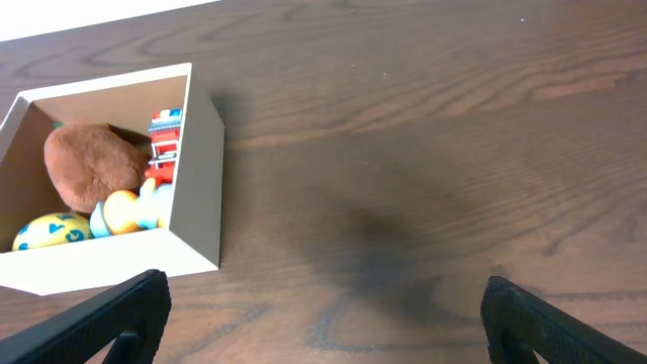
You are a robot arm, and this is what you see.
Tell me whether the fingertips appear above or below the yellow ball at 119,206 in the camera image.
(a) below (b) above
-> a
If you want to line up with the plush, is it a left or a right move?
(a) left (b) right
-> a
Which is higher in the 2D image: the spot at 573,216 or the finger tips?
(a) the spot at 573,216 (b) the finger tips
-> a
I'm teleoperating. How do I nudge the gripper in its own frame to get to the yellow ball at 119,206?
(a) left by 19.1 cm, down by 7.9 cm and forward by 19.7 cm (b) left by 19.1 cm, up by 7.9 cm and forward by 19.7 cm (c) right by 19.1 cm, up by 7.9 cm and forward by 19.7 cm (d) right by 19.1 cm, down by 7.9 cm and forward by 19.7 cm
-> a
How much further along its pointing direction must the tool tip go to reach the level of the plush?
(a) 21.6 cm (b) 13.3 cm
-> a
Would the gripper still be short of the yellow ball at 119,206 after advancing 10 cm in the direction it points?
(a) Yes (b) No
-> a
